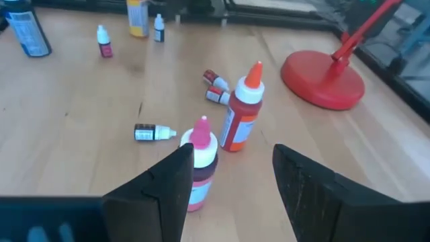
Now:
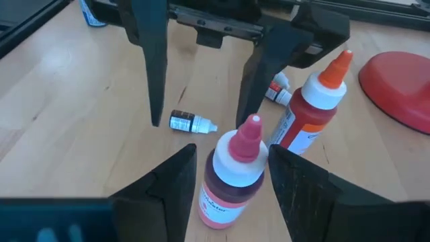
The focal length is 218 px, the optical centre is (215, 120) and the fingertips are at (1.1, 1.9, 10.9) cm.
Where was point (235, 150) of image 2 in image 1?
[194, 141]
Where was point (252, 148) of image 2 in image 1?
[205, 138]
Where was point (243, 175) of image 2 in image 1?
[202, 158]
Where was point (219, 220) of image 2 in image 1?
[193, 201]
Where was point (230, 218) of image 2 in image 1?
[201, 197]
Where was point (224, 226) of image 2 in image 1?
[198, 207]
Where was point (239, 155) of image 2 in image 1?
[197, 144]
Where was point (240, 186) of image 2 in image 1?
[201, 167]
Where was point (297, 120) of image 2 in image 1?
[236, 115]
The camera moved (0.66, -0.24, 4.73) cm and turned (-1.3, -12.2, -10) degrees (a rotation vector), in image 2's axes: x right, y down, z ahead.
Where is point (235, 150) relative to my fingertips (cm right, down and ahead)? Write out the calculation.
Match in image 1: (194, 141)
Lens distortion: small, but there's too little parallax to triangulate reliably
Estimated depth: about 10.2 cm
Right of the camera = (x - centre x) * depth / focal length = (235 - 215) * 10.2 / 218 = 0.9 cm
Down from the camera = (y - centre y) * depth / focal length = (150 - 120) * 10.2 / 218 = 1.4 cm
From the fingertips = (right, down, depth) - fingertips = (0.9, 1.4, 10.2) - (1.1, 1.9, 10.9) = (-0.2, -0.5, -0.7) cm
Is that point where the fingertips would close? yes
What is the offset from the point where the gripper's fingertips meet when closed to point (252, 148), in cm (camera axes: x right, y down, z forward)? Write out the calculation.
Match in image 1: (205, 138)
Lens distortion: small
Without the rotation = (205, 138) rotated by (1.3, 12.2, 10) degrees = (249, 135)
Shift in y = 135 - 148 = -13 px
Pixels from centre = 135 - 120 = 15 px
Depth = (focal length * move down - pixels from centre * move ahead) / shift = (218 * (-0.24) - 15 * 4.73) / (-13) = (-52.32 - 70.95) / (-13) = -123.27 / (-13) = 9.5 cm
Right of the camera = (x - centre x) * depth / focal length = (252 - 215) * 9.5 / 218 = 1.6 cm
Down from the camera = (y - centre y) * depth / focal length = (148 - 120) * 9.5 / 218 = 1.2 cm
From the fingertips = (right, down, depth) - fingertips = (1.6, 1.2, 9.5) - (1.1, 1.9, 10.9) = (0.5, -0.7, -1.4) cm
Is that point where the fingertips would close? maybe
